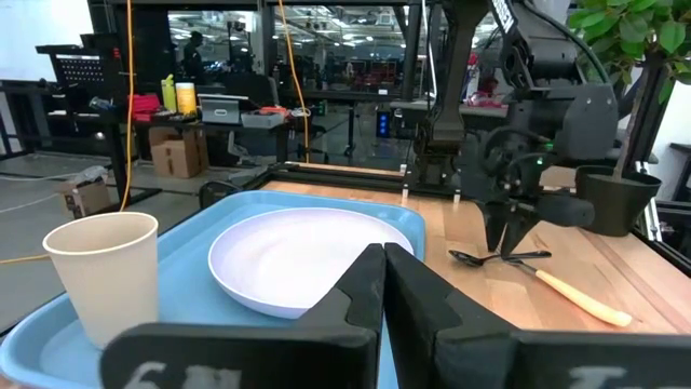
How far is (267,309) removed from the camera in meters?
0.346

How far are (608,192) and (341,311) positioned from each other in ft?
2.208

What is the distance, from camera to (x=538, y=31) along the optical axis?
0.432 m

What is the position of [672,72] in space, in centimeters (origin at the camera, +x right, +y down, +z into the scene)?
(48.4, -18.7, 51.9)

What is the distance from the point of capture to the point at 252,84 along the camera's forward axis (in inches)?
123.53

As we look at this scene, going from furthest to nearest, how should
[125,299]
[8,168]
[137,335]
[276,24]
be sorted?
[8,168]
[276,24]
[125,299]
[137,335]

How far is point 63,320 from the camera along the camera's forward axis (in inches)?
13.10

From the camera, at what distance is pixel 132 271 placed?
0.296 metres

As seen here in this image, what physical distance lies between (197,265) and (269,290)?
4.68 inches

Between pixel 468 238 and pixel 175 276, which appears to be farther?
pixel 468 238

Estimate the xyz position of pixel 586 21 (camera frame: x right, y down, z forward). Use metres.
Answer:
(0.350, -0.259, 0.508)

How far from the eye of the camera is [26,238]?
247.6cm

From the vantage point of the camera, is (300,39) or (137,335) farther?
(300,39)

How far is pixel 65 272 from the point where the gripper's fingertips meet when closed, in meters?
0.292

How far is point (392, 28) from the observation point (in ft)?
11.549

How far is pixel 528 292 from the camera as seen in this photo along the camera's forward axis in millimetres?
432

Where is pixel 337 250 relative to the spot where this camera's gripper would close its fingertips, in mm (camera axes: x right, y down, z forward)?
(-26, 56, 389)

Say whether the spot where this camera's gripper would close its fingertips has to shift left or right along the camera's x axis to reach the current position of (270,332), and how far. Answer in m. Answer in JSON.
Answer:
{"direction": "left", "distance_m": 0.018}

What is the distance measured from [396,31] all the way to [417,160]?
3.208m

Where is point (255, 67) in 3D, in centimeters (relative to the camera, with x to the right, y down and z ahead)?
(-99.3, -138.5, 371.2)

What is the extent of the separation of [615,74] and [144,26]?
435.5cm

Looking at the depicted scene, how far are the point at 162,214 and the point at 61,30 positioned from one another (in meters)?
1.958

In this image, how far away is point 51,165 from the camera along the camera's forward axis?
3913 mm

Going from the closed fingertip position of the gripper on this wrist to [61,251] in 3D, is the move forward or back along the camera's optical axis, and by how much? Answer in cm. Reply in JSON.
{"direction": "forward", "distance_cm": 15.7}

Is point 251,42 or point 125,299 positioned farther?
point 251,42

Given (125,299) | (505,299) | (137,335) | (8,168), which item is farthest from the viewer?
(8,168)

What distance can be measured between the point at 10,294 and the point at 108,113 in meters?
1.191
